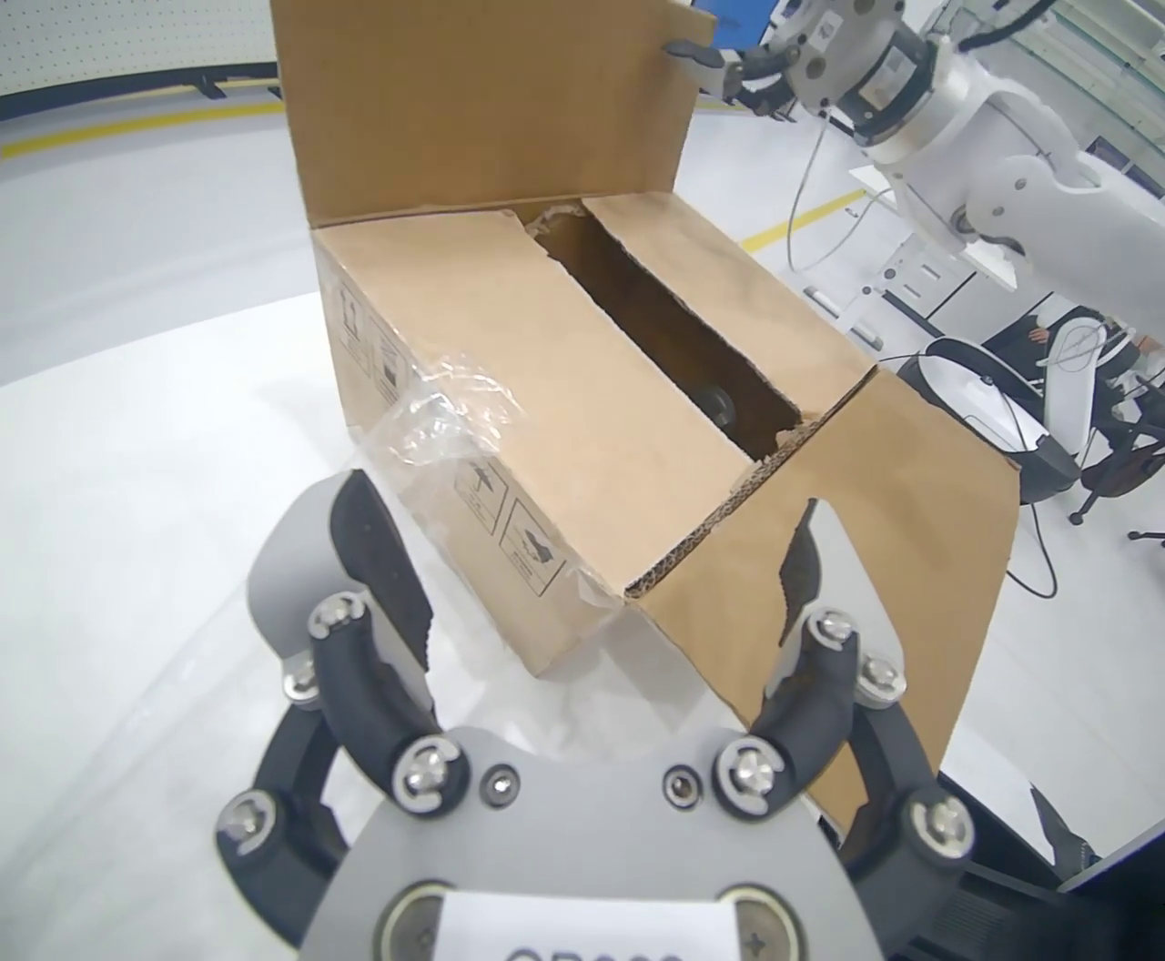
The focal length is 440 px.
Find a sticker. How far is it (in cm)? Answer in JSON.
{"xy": [528, 545], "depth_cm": 18.8}
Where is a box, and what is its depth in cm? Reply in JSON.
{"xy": [515, 271], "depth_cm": 23.6}
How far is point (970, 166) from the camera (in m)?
0.260
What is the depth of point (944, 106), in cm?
24.0
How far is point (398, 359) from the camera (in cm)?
20.0
